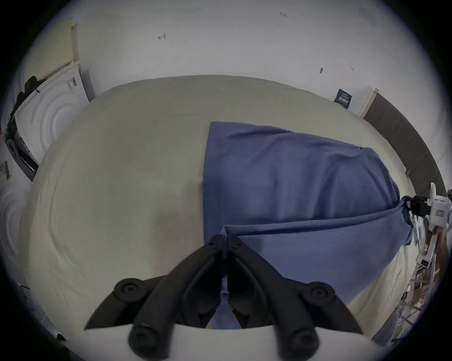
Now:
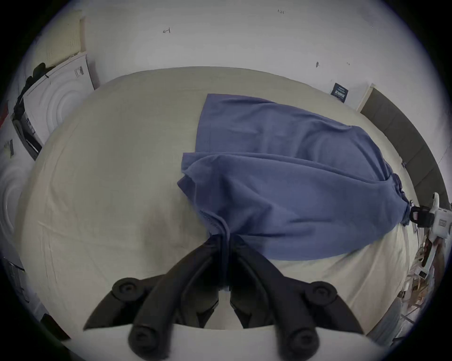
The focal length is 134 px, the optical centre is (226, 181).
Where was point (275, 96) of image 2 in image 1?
[284, 116]
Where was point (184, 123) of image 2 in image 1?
[186, 171]
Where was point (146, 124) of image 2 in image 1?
[141, 169]
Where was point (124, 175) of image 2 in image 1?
[127, 244]
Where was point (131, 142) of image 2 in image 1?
[127, 197]
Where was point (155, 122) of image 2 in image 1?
[151, 167]
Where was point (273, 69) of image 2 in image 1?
[275, 77]
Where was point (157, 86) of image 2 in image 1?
[152, 105]
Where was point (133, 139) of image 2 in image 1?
[128, 192]
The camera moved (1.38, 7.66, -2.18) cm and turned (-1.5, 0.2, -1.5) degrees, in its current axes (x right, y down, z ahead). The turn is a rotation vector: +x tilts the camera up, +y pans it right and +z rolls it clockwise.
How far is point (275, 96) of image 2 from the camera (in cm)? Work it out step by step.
Match in image 1: (284, 116)
Lens distortion: too large to triangulate
Depth by eye ≈ 33.7 cm
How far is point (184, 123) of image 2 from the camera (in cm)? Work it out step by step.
Match in image 1: (186, 171)
Lens distortion: too large to triangulate
Depth by eye ≈ 20.4 cm
